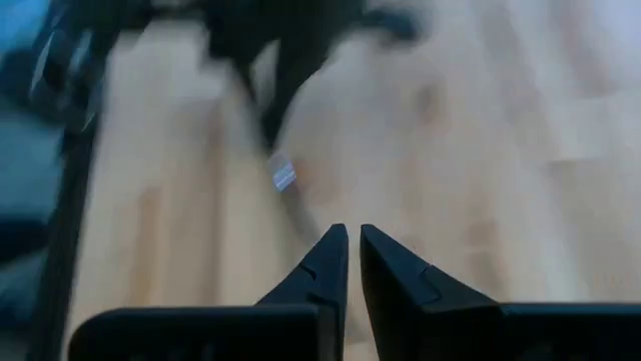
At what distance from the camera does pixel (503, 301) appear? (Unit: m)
Pixel (503, 301) sits about 0.202 metres away.

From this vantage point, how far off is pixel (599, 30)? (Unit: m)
Pixel (599, 30) sits about 0.274 metres away.

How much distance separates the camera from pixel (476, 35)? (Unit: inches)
10.7 inches or so.

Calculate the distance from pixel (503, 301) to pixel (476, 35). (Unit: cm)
21.1 centimetres or so.

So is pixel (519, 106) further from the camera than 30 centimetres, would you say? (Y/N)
N.

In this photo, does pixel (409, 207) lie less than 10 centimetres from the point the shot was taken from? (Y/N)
N.

